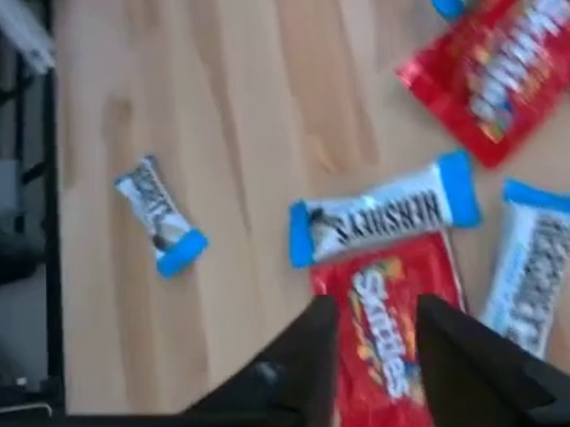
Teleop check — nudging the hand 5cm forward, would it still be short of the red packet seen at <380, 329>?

yes

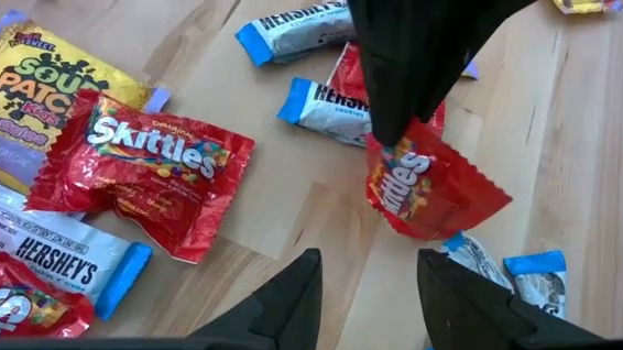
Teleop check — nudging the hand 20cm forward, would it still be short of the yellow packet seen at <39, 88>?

no

